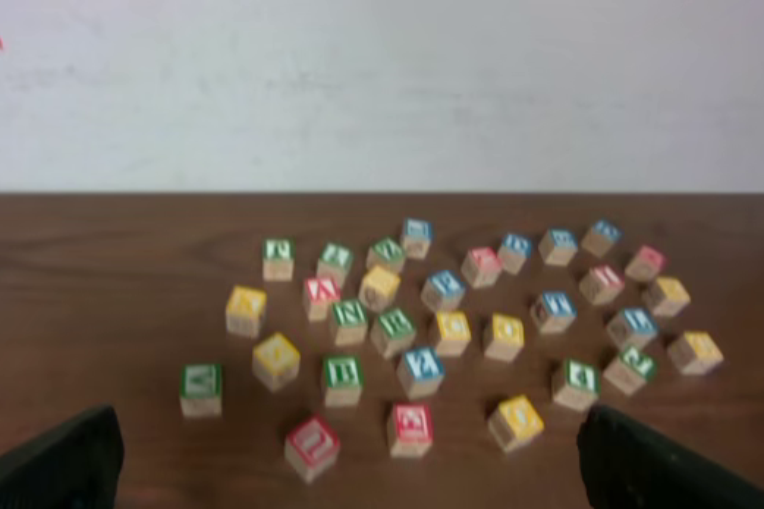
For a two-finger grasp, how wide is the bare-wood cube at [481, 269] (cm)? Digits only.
4.2
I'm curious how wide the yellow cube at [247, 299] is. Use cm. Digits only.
3.5
